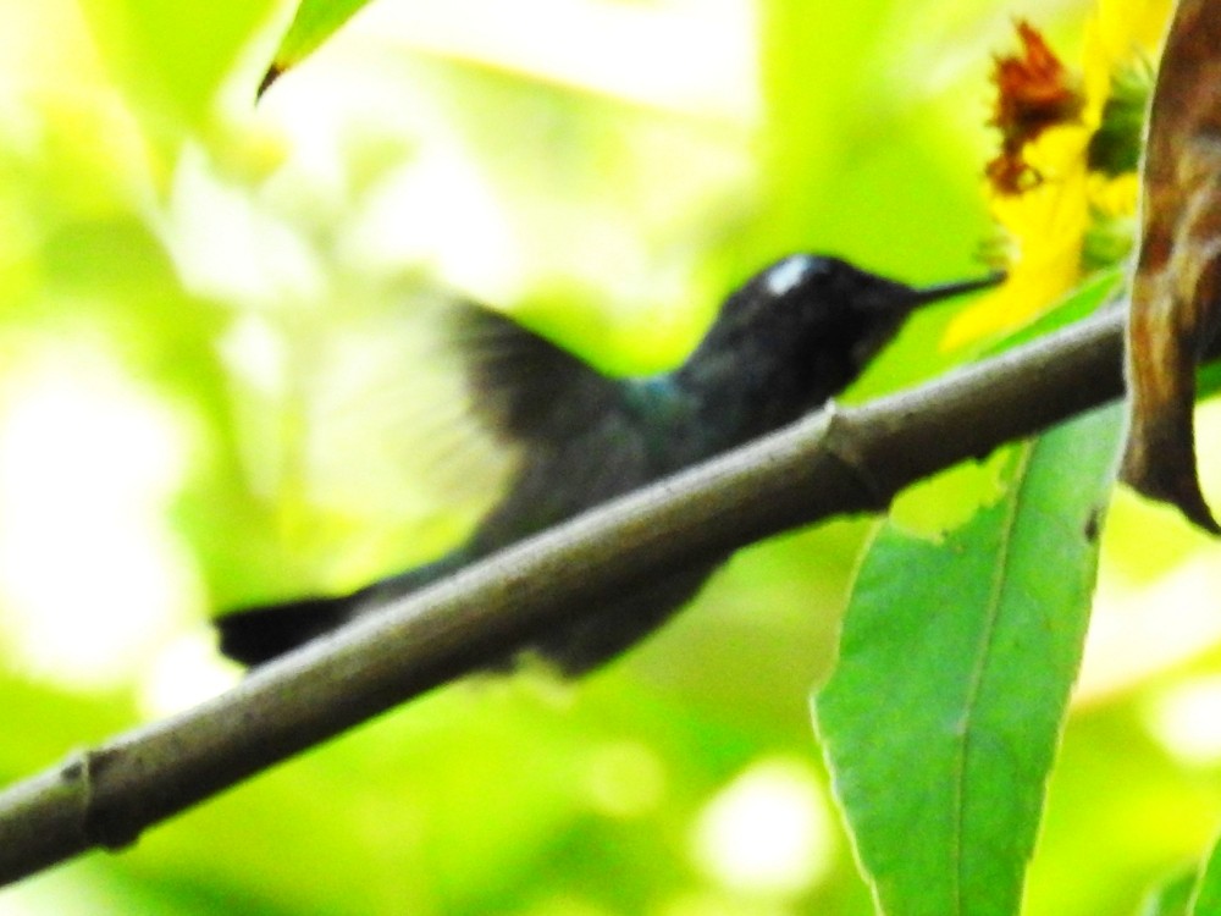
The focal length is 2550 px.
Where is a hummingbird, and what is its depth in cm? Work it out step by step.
Location: (631, 437)
Opposite edges: (235, 657), (998, 279)
Apparent span = √((998 - 235)² + (657 - 279)²) = 852 px
Physical span ≈ 9.0 cm
Depth = focal length · physical span / apparent span = 2550 · 9.0 / 852 = 26.9 cm
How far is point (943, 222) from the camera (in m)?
0.345
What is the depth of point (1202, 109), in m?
0.165
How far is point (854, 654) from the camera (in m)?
0.201
